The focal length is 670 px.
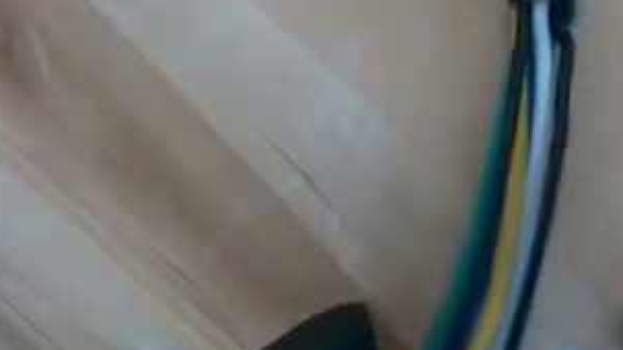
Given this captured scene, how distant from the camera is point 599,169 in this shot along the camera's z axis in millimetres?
89

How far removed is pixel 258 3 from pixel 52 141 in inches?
1.44

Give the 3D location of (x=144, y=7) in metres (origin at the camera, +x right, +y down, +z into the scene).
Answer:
(-0.024, -0.025, 0.108)

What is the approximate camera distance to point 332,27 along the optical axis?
0.329 ft

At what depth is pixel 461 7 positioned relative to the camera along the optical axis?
9.6 centimetres

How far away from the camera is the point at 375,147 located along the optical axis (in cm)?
9.7

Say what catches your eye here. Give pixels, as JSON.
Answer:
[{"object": "cables", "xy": [496, 243]}]

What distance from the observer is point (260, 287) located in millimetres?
98

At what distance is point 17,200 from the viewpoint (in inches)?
4.27

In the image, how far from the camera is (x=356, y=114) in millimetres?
98

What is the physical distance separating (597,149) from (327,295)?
1.74 inches

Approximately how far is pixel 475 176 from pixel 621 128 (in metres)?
0.02

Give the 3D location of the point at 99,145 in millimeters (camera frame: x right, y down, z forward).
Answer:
(-30, -4, 107)

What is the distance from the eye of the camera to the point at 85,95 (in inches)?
4.25
